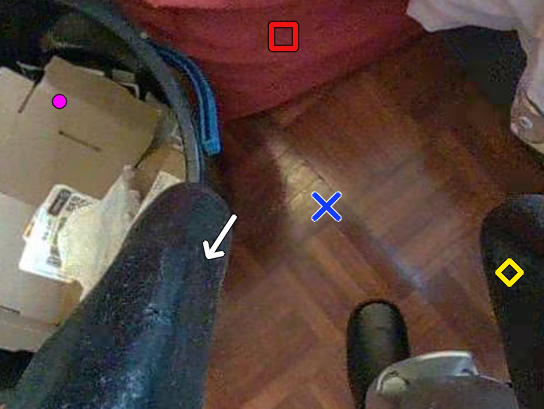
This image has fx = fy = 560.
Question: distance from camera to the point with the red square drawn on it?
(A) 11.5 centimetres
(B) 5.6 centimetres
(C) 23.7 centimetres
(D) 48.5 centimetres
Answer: D

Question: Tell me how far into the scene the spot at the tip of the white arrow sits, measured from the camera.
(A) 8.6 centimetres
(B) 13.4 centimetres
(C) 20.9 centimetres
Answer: A

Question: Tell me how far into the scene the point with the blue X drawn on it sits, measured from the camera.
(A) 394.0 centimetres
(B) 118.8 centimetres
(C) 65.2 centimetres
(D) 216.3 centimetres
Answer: C

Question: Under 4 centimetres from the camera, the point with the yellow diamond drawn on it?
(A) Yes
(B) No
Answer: B

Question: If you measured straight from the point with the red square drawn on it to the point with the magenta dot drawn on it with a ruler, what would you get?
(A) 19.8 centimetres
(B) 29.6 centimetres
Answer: A

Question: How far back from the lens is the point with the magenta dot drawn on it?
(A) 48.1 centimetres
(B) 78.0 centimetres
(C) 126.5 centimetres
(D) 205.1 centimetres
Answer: A

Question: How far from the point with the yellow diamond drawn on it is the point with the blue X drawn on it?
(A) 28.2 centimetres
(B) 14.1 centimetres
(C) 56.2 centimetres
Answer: C

